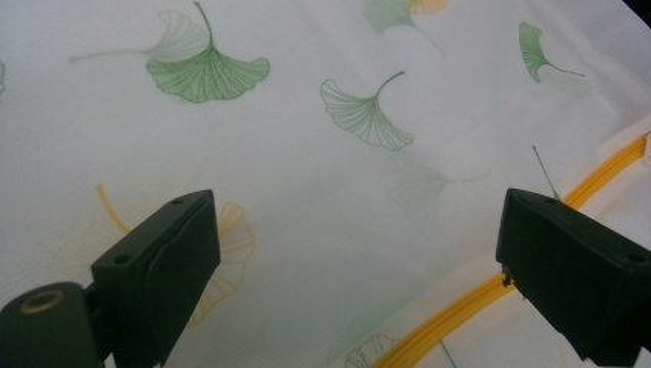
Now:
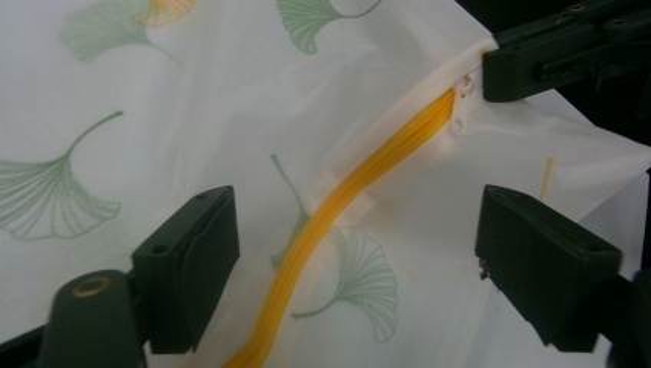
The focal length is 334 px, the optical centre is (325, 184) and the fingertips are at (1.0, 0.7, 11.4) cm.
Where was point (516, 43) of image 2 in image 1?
out of view
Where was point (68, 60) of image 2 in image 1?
[370, 30]
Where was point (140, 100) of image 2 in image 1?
[414, 67]
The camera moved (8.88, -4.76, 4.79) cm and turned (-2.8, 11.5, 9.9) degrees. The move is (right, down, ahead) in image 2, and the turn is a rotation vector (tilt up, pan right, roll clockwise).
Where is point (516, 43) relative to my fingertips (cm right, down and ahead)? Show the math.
Same point in image 1: out of view, so can't triangulate
Depth ~ 12.9 cm
Right of the camera = (x - centre x) * depth / focal length = (516 - 325) * 12.9 / 334 = 7.4 cm
Down from the camera = (y - centre y) * depth / focal length = (43 - 184) * 12.9 / 334 = -5.4 cm
From the fingertips = (right, down, depth) - fingertips = (7.4, -5.4, 12.9) - (1.0, 0.7, 11.4) = (6.4, -6.1, 1.5) cm
Would the fingertips close on that exact spot? no
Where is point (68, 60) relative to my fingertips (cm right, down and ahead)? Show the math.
Same point in image 1: (370, 30)
Lens distortion: small
Corrected for the turn = (370, 30) rotated by (2.8, -11.5, -9.9) degrees = (274, 10)
Disparity in x = 274 - 68 = 206 px
Pixels from centre = 274 - 325 = -51 px
Depth = (focal length * move right - pixels from centre * move ahead) / disparity = (334 * 8.88 - (-51) * 4.79) / 206 = (2965.92 - (-244.29)) / 206 = 3210.21 / 206 = 15.6 cm
Right of the camera ~ -12.2 cm
Down from the camera ~ -5.9 cm
From the fingertips = (right, down, depth) - fingertips = (-12.2, -5.9, 15.6) - (1.0, 0.7, 11.4) = (-13.2, -6.6, 4.2) cm
Would the fingertips close on that exact spot? no
